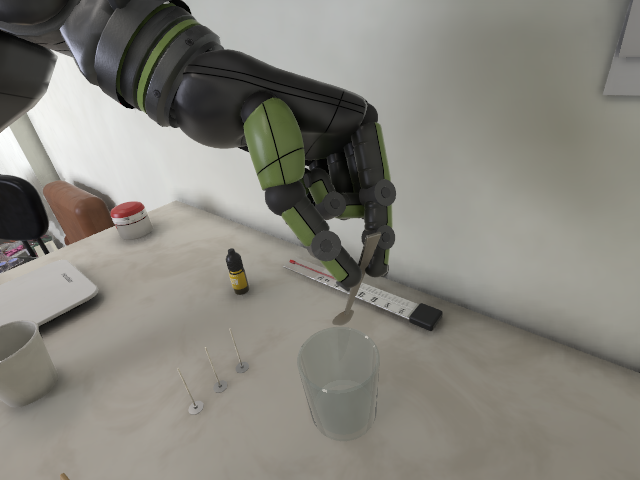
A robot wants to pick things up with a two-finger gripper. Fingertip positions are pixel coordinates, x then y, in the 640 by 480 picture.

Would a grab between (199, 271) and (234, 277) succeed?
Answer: No

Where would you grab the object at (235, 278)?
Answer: [[223, 272], [248, 267]]

